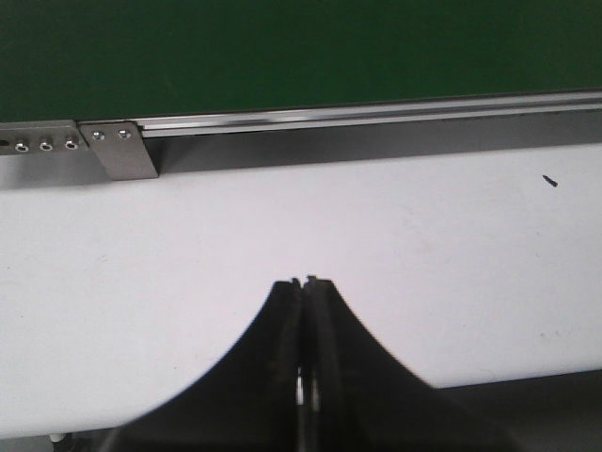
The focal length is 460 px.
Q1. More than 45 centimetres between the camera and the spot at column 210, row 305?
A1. no

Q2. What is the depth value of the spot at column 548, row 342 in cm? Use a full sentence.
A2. The distance from the camera to the spot at column 548, row 342 is 30.7 centimetres.

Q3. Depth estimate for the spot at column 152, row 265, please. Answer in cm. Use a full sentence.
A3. The depth of the spot at column 152, row 265 is 31.6 centimetres.

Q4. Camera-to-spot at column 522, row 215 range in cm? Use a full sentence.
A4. The spot at column 522, row 215 is at a depth of 34.8 centimetres.

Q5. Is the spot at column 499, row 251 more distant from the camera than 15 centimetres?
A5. yes

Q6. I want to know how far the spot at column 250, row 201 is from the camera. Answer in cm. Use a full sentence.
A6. Along the camera's viewing axis, the spot at column 250, row 201 is 34.1 centimetres out.

